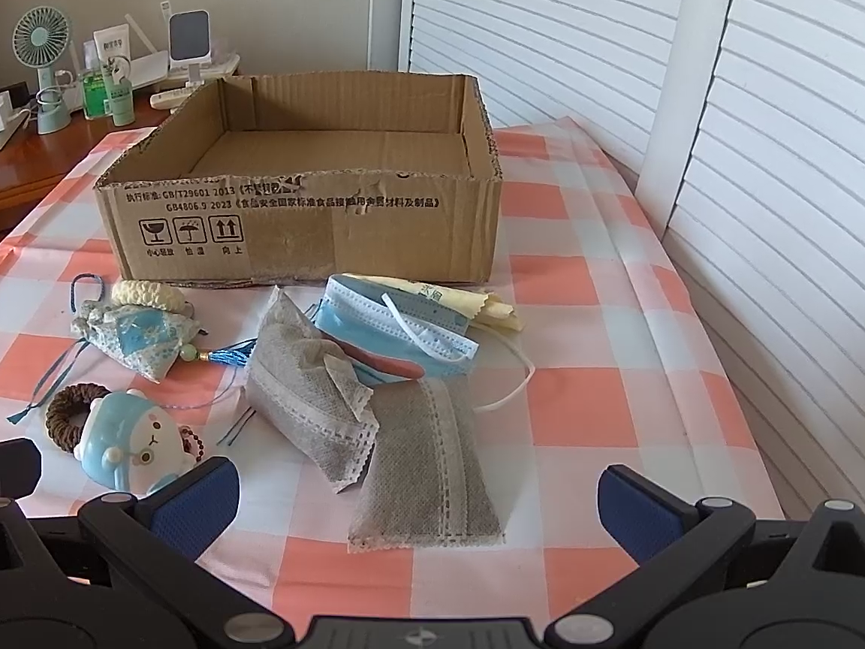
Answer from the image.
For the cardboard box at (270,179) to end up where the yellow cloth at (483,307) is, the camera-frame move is 0.119 m to the right, 0.075 m down and 0.009 m back.
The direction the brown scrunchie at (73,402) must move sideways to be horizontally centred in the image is right.
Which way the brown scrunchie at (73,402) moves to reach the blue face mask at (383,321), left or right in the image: right.
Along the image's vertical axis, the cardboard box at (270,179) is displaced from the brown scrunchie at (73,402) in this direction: up.
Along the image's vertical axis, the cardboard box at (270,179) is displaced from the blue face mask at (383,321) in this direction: up.
